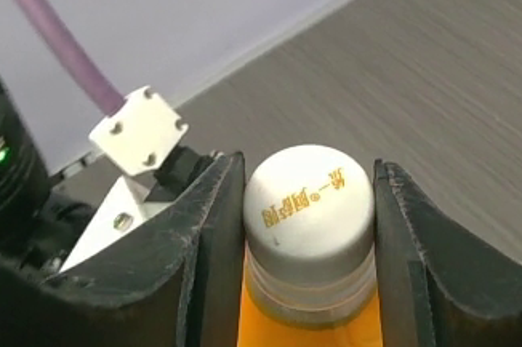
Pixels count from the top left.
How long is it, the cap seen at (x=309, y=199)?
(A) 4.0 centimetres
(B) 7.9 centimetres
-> A
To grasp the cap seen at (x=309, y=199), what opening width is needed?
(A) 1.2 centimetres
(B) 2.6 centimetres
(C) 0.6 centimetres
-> B
